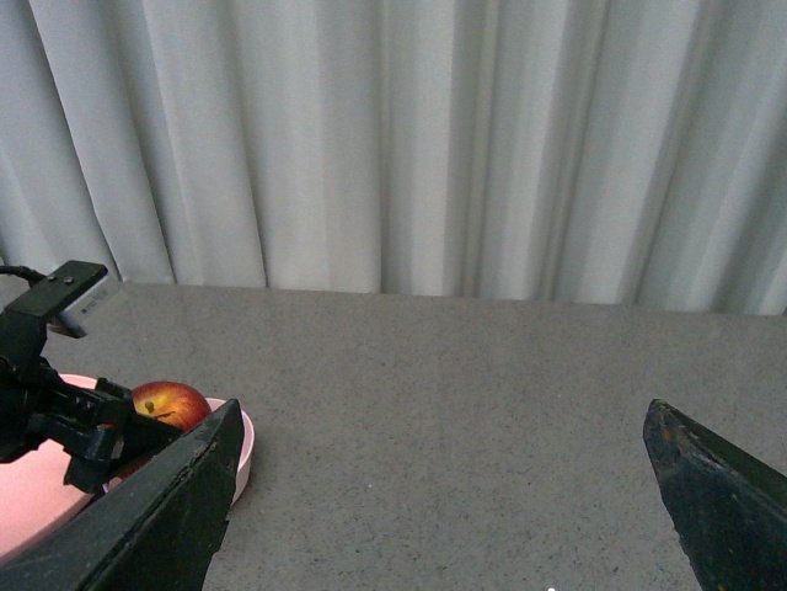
find the forward offset of the apple at pixel (174, 403) from the fingertips along the approach axis
I need it in cm.
21.6
In which direction and by how much should the end effector translate sideways to align with the apple at pixel (174, 403)? I need it in cm.
left 18.2
